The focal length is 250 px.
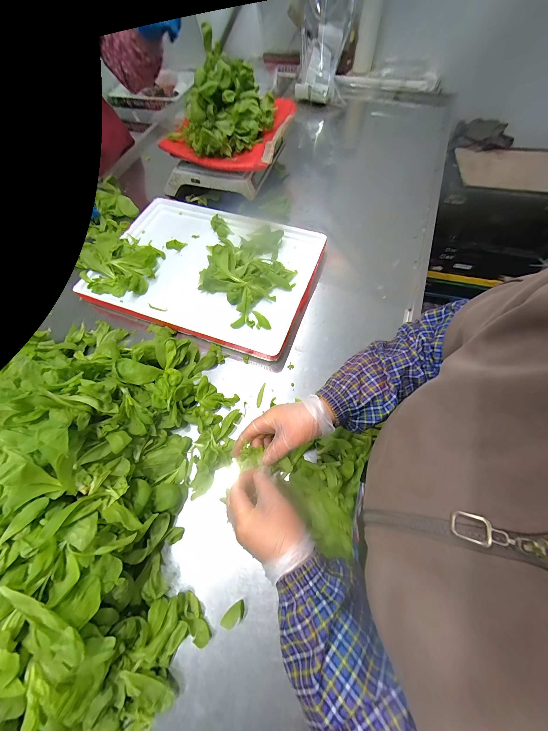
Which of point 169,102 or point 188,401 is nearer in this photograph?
point 188,401

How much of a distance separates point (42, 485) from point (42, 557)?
0.079m

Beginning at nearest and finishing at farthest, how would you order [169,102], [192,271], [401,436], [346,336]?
[401,436], [346,336], [192,271], [169,102]

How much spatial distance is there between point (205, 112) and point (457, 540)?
986 mm

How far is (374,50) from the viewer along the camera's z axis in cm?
174.5

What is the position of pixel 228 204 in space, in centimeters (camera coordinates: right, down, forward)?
(-14.2, -50.6, 77.8)

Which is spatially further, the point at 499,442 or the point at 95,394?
the point at 95,394

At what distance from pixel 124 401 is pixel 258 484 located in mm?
271

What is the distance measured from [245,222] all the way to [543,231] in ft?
4.152

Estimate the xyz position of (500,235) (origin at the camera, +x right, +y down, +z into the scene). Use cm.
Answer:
(100.1, -57.3, 108.8)

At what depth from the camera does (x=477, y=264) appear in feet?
4.114

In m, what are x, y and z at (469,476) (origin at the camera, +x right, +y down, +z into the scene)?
(0.136, 0.078, 0.170)

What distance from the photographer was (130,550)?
0.374 metres

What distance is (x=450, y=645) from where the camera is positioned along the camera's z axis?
0.150 meters

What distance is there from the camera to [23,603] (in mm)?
261

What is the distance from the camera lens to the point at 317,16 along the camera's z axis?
952mm

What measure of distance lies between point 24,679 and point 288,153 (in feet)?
6.073

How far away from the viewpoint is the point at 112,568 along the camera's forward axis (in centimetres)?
31.7

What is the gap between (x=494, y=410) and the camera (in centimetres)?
17.1

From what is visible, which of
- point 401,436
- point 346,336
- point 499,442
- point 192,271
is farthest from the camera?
point 192,271

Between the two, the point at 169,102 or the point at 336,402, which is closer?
the point at 336,402

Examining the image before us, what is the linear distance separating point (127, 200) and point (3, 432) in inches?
30.41

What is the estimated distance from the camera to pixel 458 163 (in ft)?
3.603
